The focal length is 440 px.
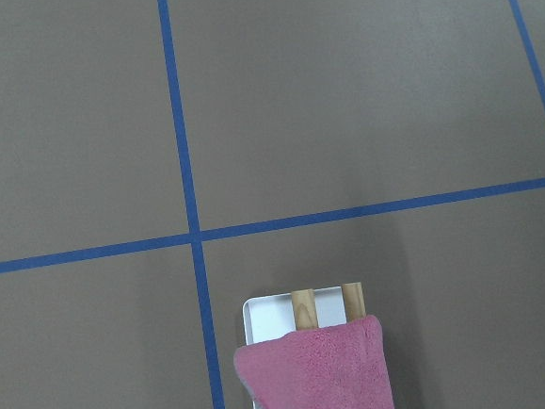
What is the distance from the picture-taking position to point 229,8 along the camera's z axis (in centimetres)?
47.9

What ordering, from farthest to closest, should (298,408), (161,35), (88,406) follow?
(161,35), (88,406), (298,408)

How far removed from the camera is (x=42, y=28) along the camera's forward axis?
45.5 cm

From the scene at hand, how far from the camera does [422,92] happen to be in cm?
47.6

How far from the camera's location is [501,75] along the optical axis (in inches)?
19.27

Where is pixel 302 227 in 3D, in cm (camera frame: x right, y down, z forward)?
(3.0, 2.3, 43.1)

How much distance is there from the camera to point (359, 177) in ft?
1.470

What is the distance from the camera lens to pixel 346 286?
315 millimetres

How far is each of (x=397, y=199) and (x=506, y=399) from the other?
0.214 metres

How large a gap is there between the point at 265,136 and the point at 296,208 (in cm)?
8.1

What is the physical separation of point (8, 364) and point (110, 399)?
0.313ft

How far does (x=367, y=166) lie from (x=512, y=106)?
7.16 inches

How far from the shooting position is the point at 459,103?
47.7 centimetres

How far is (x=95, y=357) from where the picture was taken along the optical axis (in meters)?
0.389

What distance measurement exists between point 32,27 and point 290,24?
27.1 centimetres

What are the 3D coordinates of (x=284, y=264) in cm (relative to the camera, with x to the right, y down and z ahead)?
(1.2, 5.8, 42.2)

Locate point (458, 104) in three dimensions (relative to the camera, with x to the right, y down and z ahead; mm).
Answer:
(202, -109, 477)

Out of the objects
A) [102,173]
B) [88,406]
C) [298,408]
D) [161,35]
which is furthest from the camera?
[161,35]

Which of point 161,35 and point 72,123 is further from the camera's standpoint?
point 161,35

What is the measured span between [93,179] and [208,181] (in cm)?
11.0

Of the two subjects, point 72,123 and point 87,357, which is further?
point 72,123

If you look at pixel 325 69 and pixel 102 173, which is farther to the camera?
pixel 325 69

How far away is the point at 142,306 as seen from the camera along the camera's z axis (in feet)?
1.318
